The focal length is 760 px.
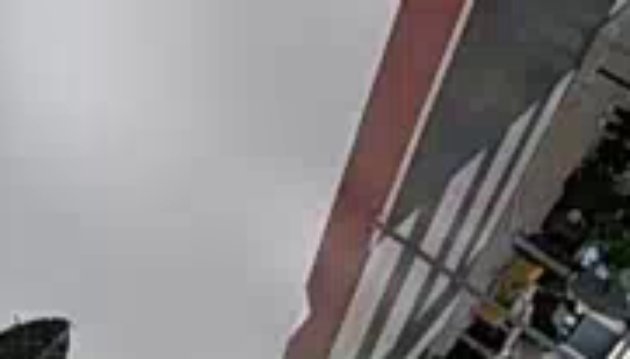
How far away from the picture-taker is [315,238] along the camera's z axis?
68.3cm

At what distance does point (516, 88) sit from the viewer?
5065 mm

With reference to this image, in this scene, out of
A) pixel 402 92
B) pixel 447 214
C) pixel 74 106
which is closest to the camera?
pixel 74 106

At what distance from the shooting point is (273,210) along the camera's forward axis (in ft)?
1.86

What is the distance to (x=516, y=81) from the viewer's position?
4.95m

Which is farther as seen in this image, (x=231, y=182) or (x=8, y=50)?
(x=231, y=182)

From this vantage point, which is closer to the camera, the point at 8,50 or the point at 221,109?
the point at 8,50

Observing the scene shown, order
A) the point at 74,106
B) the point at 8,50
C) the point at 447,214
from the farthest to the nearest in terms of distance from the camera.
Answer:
the point at 447,214, the point at 74,106, the point at 8,50

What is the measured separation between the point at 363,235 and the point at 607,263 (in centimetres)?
665.0

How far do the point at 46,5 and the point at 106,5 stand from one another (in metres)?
0.03

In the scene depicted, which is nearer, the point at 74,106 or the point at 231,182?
the point at 74,106

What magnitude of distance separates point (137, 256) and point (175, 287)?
6.8cm

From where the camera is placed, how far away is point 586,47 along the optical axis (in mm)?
6299

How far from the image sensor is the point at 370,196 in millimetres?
3888

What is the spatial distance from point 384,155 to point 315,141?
3179mm

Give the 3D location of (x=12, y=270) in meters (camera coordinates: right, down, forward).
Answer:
(-0.137, 0.041, 0.358)

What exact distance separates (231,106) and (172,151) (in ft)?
0.15

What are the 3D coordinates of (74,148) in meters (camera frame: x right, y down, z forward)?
(-0.106, -0.015, 0.343)

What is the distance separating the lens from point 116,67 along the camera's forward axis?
1.098 feet

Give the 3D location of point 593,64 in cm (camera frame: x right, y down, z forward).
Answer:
(260.4, -107.2, 680.0)

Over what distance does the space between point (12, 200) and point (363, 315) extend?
4845 mm

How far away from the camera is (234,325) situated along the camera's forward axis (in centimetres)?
63.8

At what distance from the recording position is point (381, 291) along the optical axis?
5.11 m
